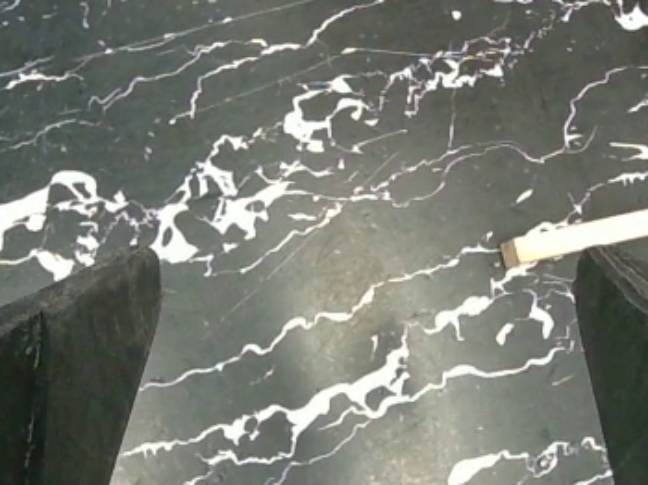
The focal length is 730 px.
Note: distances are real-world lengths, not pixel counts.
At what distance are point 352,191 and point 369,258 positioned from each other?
0.110 ft

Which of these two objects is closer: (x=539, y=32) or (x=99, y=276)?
(x=99, y=276)

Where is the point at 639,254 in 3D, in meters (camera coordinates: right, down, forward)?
(0.161, 0.007, 0.357)

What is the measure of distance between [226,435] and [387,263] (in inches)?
4.19

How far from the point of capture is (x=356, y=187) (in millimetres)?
358

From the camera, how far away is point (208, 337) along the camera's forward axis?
1.137 feet

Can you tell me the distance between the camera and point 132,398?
0.465 feet

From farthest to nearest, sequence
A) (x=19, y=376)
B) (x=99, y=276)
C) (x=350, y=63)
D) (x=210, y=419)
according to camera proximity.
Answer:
(x=350, y=63), (x=210, y=419), (x=99, y=276), (x=19, y=376)

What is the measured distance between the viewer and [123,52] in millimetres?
363

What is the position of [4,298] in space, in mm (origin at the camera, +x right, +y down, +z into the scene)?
(-142, 24, 346)

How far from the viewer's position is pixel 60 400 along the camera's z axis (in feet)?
0.367

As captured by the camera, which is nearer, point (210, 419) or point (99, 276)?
point (99, 276)

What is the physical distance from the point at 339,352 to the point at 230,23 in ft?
0.564

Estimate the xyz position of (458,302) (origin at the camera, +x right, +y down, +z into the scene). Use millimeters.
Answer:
(65, 29, 352)

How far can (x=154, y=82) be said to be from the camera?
1.187ft

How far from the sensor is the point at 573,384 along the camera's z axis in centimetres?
34.8

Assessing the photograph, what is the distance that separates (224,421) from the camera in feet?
1.122

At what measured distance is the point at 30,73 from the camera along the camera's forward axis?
0.360 m

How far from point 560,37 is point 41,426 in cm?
34.0

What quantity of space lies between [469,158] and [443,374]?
10.7 centimetres

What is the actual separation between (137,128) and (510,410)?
223mm

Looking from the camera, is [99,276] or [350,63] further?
[350,63]

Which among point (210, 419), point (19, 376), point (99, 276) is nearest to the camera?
point (19, 376)
